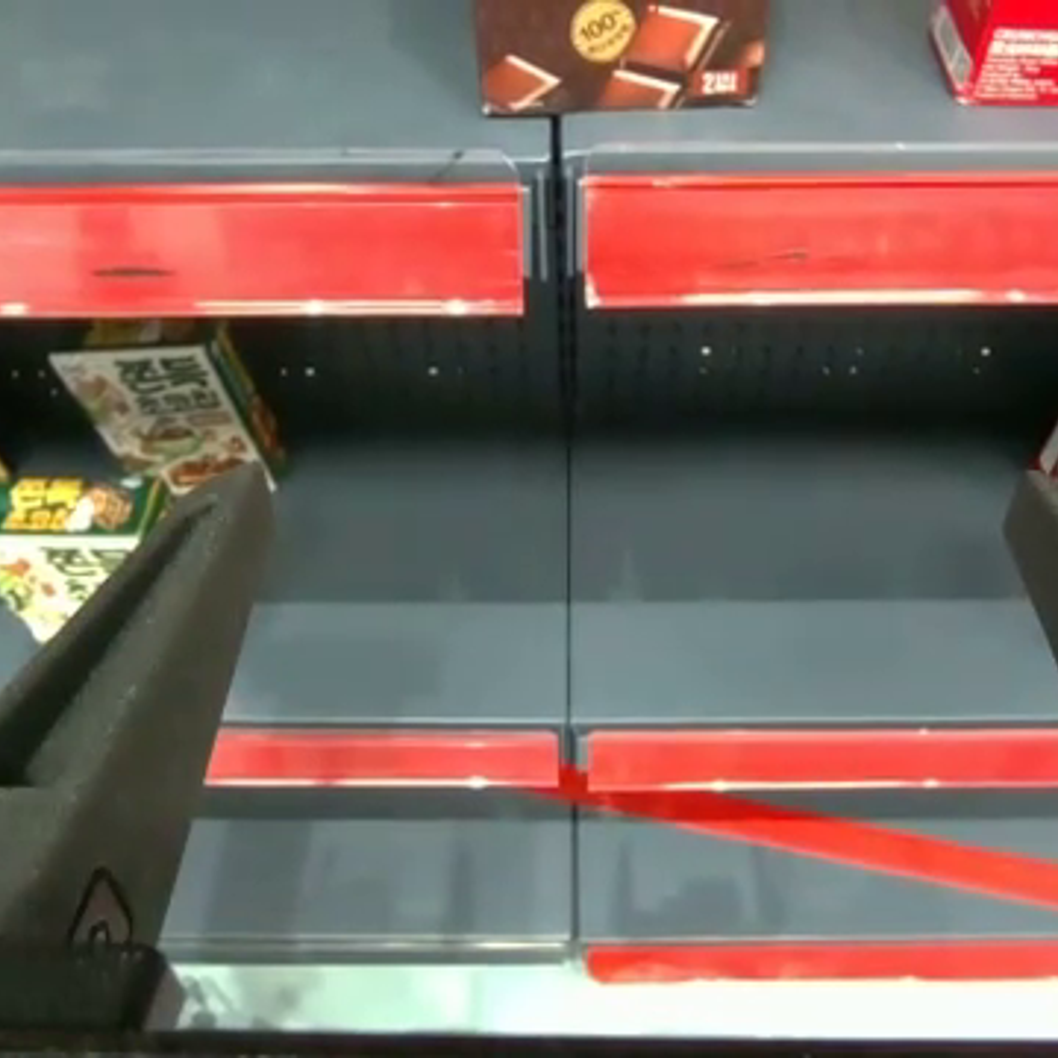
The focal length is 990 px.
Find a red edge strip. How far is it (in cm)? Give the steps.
Pixel: (201, 248)
Endpoints: (83, 190), (84, 316)
Size in pixels = sqrt((84 - 83)^2 + (316 - 190)^2) = 126 px
Real size: about 4.1 cm
Depth = focal length * real size / size in pixels = 990 * 4.1 / 126 = 32.2 cm
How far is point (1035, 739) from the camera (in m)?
0.656
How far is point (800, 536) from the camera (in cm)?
74.2
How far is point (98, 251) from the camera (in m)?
0.309
